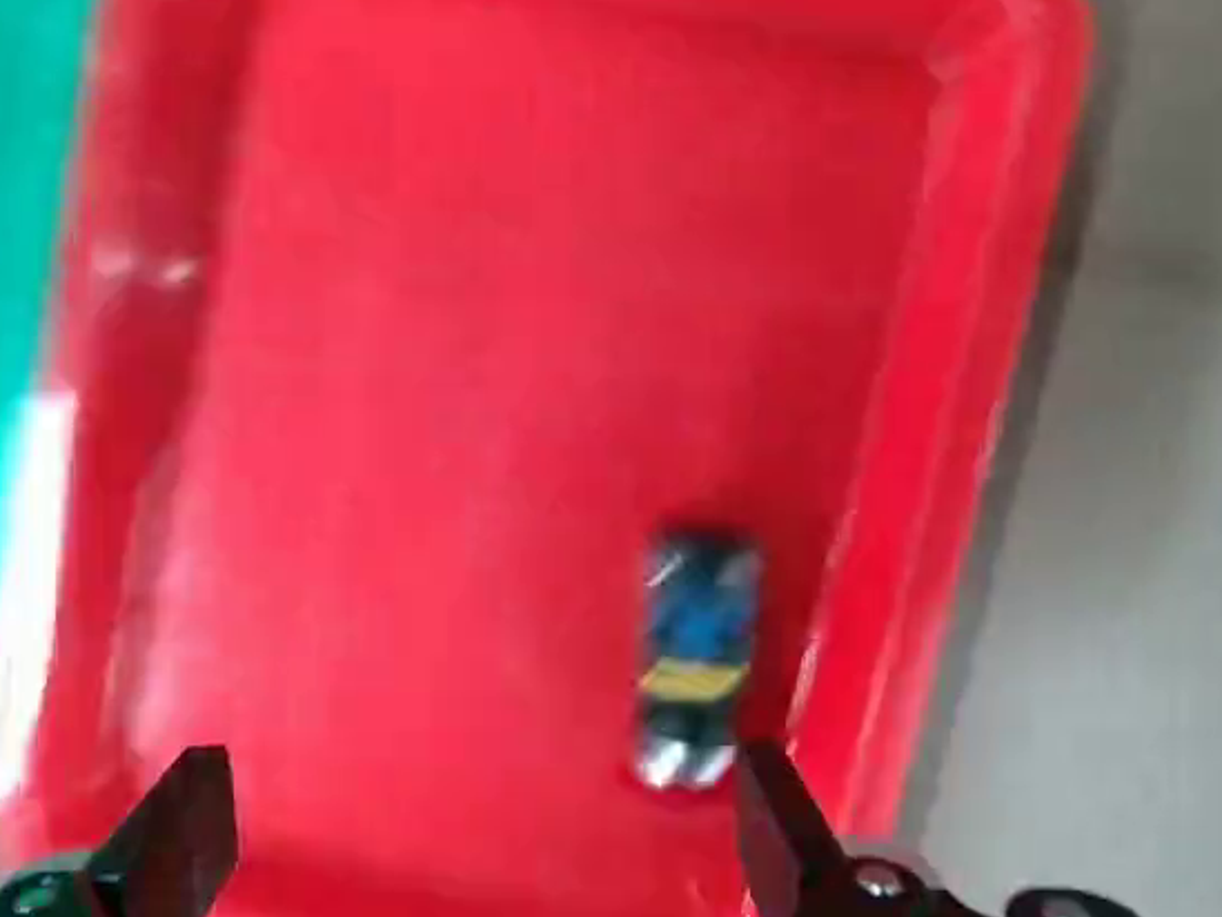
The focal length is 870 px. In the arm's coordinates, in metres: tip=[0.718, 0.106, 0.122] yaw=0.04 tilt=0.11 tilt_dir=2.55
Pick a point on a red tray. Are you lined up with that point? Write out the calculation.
Red tray: at (515, 241)
Where the gripper would land: (545, 602)
Gap right in the image ≈ -0.008 m
Gap up in the image ≈ 0.111 m
Image right, in the arm's axes = (cos(yaw), sin(yaw)) = (cos(0.04), sin(0.04)) = (0.999, 0.040)
Image up, in the arm's axes = (-sin(yaw), cos(yaw)) = (-0.040, 0.999)
Move = gap right · image right + gap up · image up = -0.008 · (0.999, 0.040) + 0.111 · (-0.040, 0.999) = (-0.012, 0.111) m
Target = tip + move = (0.718, 0.106) + (-0.012, 0.111) = (0.706, 0.217) m
Distance to move = √((-0.012)² + 0.111²) = 0.112 m
Lined up (within 0.02 m)? 0.112 ≥ 0.02, so no
